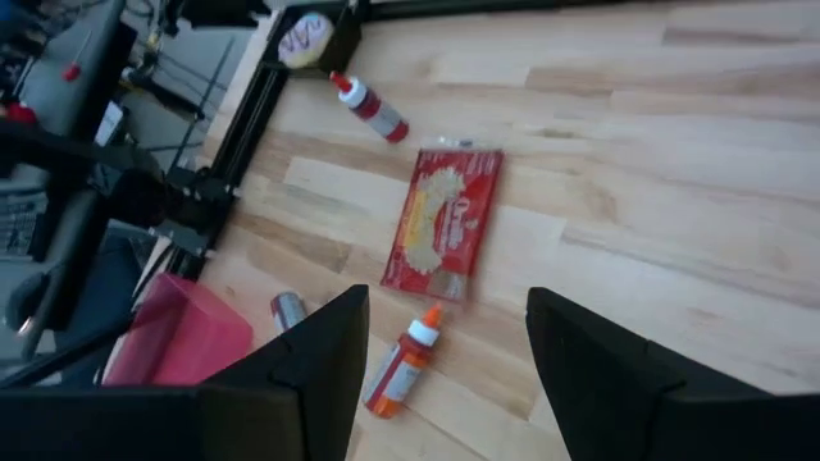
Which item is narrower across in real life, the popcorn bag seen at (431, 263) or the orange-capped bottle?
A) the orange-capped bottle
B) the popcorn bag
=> A) the orange-capped bottle
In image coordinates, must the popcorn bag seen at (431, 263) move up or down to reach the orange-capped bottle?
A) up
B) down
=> B) down
